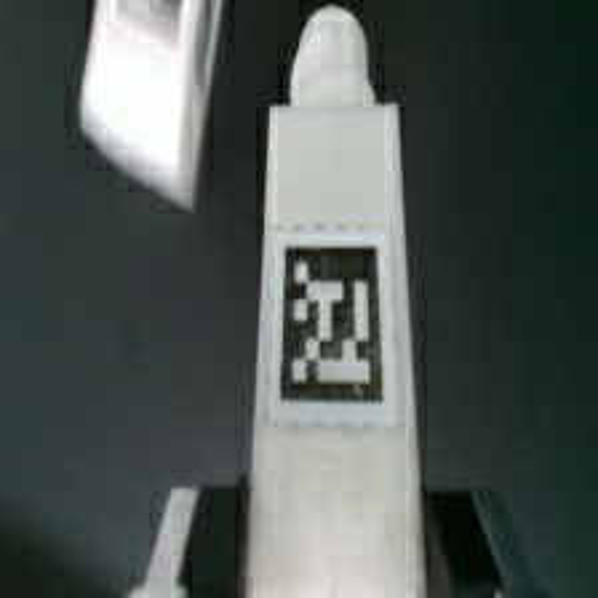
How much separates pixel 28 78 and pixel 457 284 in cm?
17.5

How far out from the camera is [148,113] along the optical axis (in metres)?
0.135

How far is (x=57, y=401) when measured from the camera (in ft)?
0.530

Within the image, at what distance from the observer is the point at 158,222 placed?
0.539 ft

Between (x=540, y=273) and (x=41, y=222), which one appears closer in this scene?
(x=41, y=222)

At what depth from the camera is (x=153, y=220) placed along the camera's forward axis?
164mm

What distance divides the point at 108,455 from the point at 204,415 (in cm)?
3.7

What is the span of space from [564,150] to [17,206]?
0.729ft

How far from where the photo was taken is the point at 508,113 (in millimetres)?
179

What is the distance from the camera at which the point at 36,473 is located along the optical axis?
16.1cm

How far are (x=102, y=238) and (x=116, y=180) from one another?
0.014 m

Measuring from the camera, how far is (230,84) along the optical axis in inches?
6.56

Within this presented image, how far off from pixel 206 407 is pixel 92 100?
7.4 centimetres

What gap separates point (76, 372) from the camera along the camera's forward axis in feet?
0.532

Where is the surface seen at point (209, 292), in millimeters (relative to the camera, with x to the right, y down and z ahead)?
(-37, 0, 167)

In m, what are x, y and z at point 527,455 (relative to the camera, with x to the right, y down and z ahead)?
(0.096, 0.039, 0.181)

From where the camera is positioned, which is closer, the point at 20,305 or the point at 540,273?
the point at 20,305

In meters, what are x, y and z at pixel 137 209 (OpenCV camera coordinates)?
(-0.064, -0.018, 0.163)

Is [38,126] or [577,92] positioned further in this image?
[577,92]

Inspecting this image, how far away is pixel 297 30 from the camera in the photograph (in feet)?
0.557

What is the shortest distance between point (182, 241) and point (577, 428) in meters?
0.173
